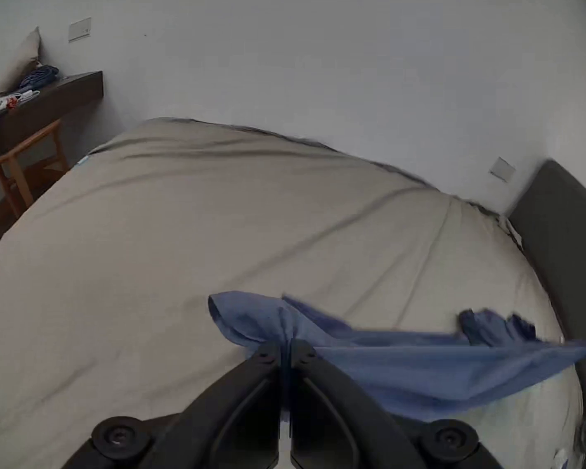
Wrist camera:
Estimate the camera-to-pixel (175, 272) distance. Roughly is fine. 366 mm
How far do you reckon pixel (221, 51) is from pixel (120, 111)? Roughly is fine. 601 mm
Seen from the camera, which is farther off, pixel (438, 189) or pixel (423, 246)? pixel (438, 189)
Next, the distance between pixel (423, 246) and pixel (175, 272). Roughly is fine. 612 mm
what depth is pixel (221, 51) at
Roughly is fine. 690 mm
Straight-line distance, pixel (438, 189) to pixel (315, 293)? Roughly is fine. 939 mm
